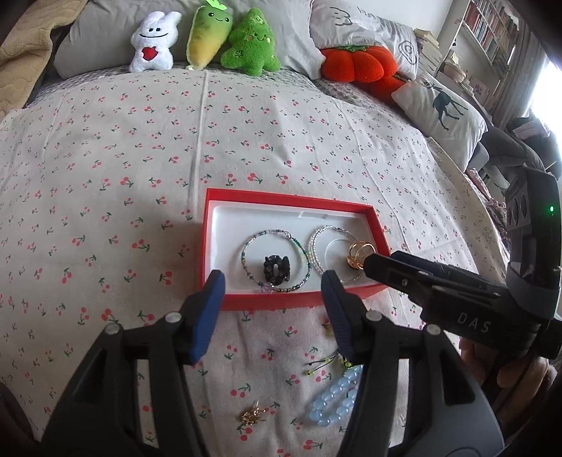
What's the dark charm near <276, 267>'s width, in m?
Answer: 0.020 metres
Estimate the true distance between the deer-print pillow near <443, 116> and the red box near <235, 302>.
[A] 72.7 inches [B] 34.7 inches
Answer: B
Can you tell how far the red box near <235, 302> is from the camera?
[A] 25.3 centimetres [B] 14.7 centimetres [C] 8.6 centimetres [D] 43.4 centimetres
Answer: B
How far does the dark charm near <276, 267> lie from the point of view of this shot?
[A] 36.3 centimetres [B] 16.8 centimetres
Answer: B
